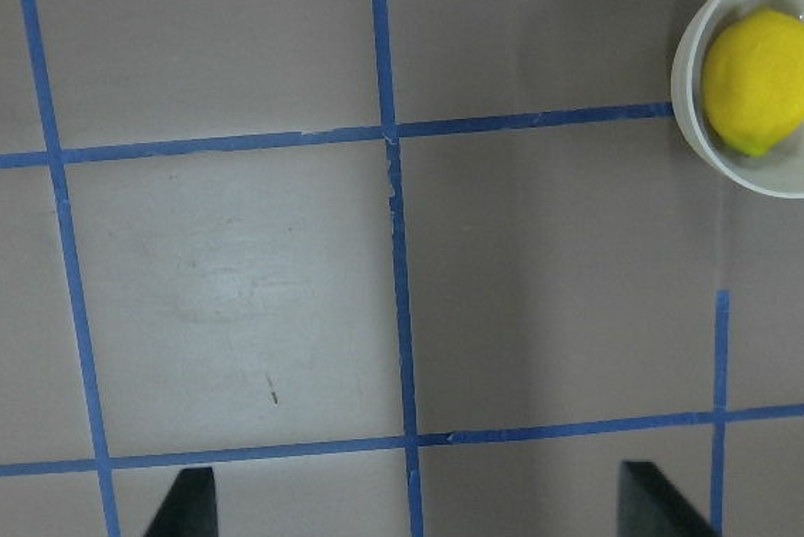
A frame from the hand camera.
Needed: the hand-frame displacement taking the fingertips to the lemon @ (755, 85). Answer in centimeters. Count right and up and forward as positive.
(+22.8, +12.5, +26.1)

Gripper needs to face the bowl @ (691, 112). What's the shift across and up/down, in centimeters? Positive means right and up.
(+18.4, +10.8)

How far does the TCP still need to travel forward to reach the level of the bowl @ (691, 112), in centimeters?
25.1

